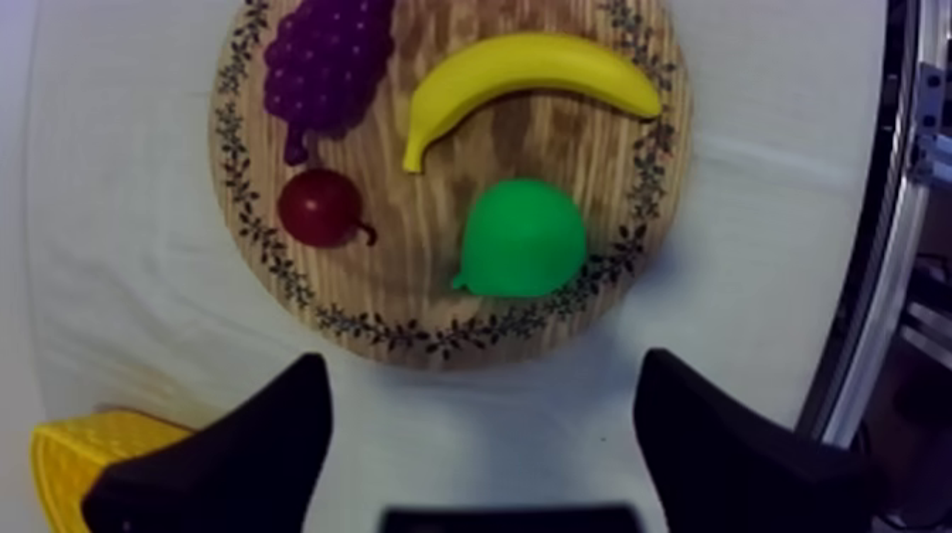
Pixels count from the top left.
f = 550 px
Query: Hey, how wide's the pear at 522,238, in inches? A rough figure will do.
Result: 3 inches
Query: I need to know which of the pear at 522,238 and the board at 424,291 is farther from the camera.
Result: the board
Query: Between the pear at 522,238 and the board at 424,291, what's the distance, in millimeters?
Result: 99 millimeters
